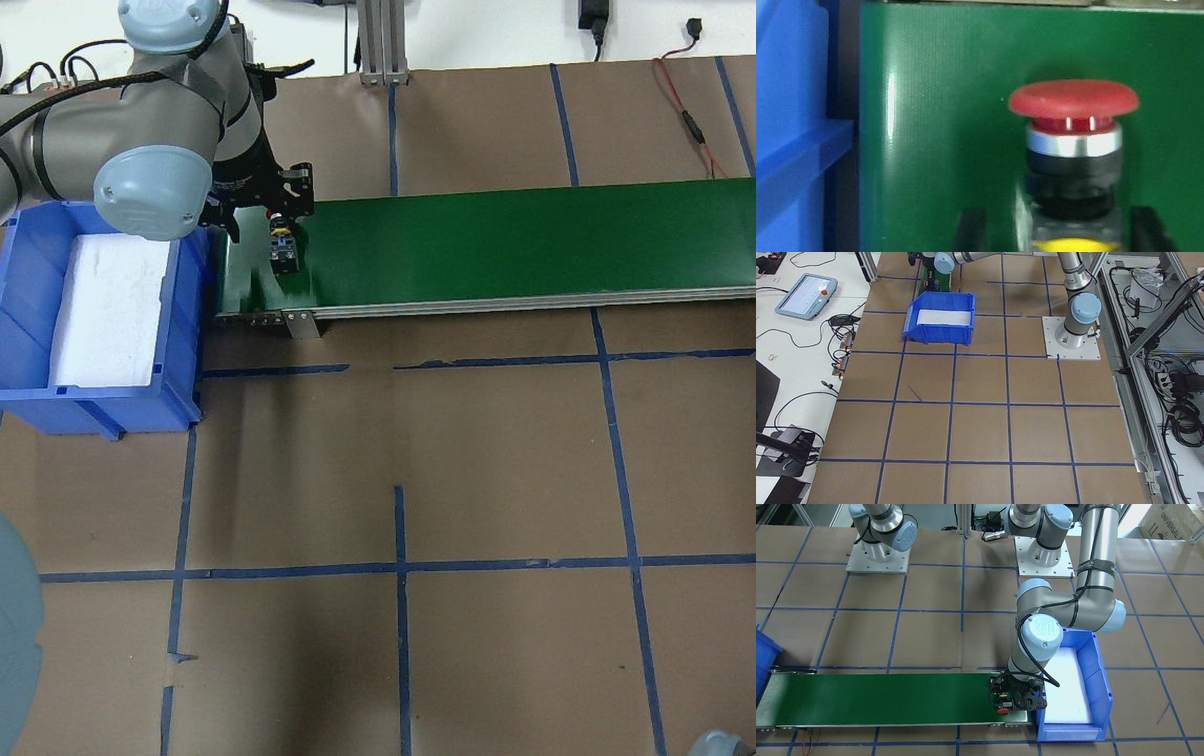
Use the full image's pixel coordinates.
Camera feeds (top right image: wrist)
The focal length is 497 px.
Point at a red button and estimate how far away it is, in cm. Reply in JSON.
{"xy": [1074, 101], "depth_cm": 14.7}
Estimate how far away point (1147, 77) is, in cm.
17.1
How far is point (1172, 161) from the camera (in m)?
0.173
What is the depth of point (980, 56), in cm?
16.7
